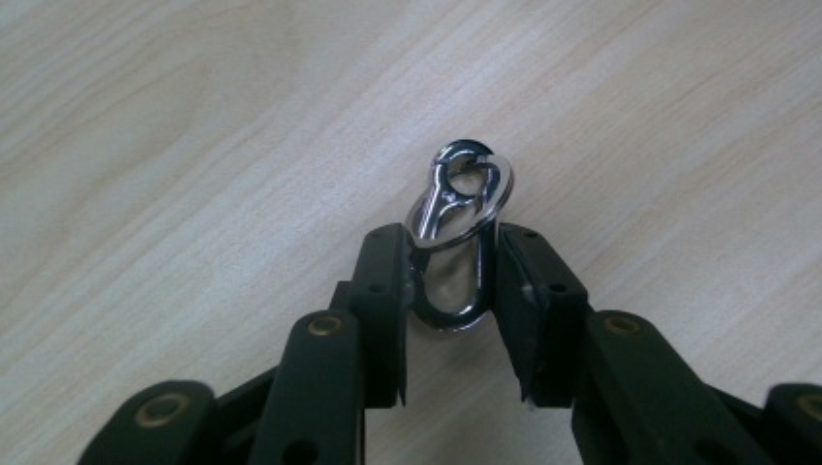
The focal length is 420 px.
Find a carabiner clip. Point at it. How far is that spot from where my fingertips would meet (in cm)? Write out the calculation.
Where the fingertips would meet: at (447, 260), depth: about 11.4 cm
Carabiner clip: at (452, 216), depth: about 9.5 cm
Ahead = object depth - fingertip depth = 9.5 - 11.4 = -1.9 cm
Right of the fingertips: about 0.0 cm
Down from the fingertips: about -1.1 cm
Distance = sqrt(ahead^2 + right^2 + down^2) = sqrt((-1.9)^2 + 0.0^2 + (-1.1)^2) = 2.2 cm
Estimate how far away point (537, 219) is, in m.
0.115
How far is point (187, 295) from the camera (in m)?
0.111
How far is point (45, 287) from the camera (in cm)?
10.9
